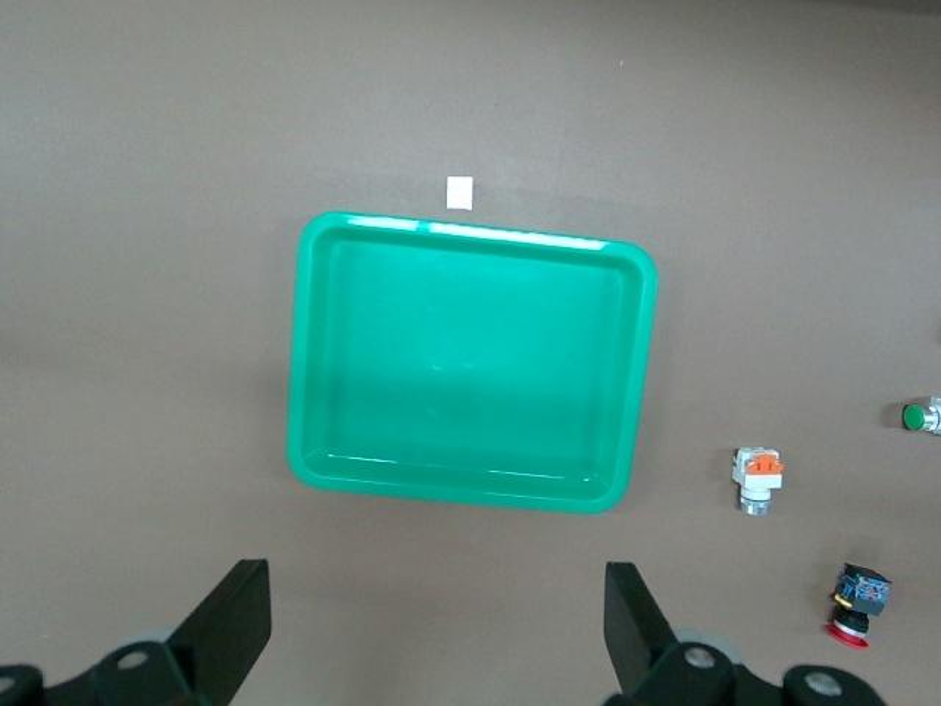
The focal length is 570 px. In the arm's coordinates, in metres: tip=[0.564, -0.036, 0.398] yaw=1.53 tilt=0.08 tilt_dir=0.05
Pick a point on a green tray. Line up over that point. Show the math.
Green tray: pixel (468, 361)
Where the gripper would land: (461, 352)
Gap right in the image ≈ 0.006 m
Gap up in the image ≈ -0.009 m
Image right, in the arm's axes = (cos(yaw), sin(yaw)) = (cos(1.53), sin(1.53)) = (0.041, 0.999)
Image up, in the arm's axes = (-sin(yaw), cos(yaw)) = (-0.999, 0.041)
Move = gap right × image right + gap up × image up = 0.006 × (0.041, 0.999) + (-0.009) × (-0.999, 0.041) = (0.009, 0.006) m
Target = tip + move = (0.564, -0.036) + (0.009, 0.006) = (0.573, -0.030) m
Distance to move = √(0.009² + 0.006²) = 0.011 m
Lined up before moving (within 0.02 m)? 0.011 < 0.02, so yes
